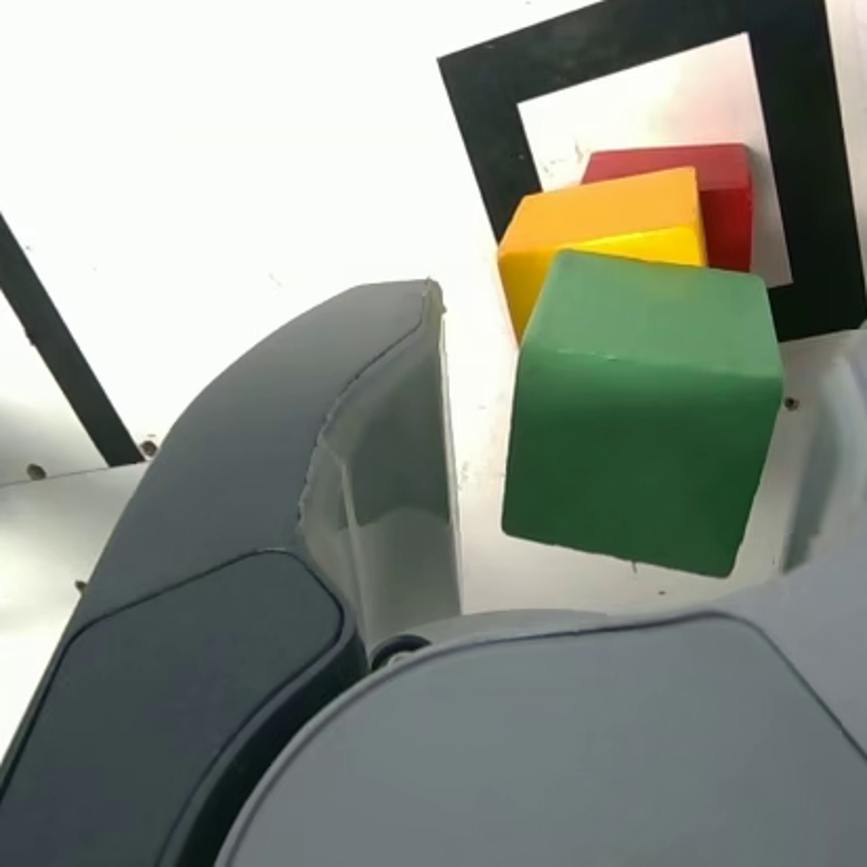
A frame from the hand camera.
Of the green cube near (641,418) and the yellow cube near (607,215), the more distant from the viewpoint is the yellow cube.
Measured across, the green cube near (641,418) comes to 3.9 centimetres.
